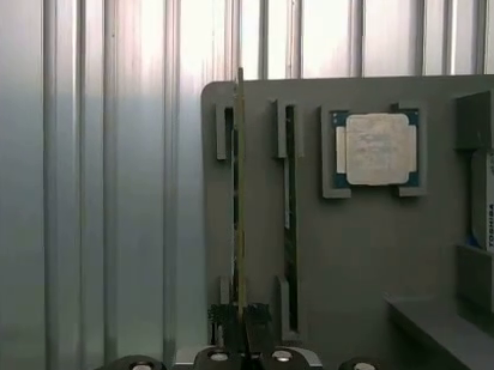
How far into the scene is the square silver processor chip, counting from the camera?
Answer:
about 285 mm
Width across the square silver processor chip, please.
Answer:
about 48 mm
